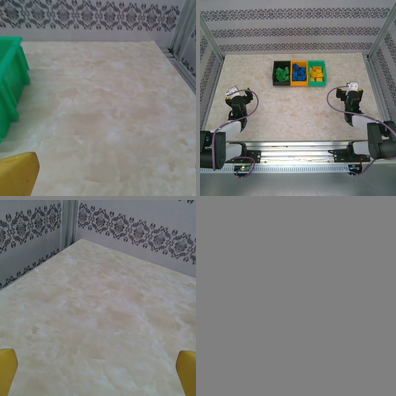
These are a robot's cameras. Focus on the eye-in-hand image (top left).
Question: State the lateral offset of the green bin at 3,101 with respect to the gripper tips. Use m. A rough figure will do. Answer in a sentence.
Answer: The arm's lateral step to align the jaws with the green bin at 3,101 is 0.15m left.

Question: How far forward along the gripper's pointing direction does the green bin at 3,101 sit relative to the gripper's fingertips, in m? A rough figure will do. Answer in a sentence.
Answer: The approach-axis offset between the TCP and the green bin at 3,101 is 0.12m.

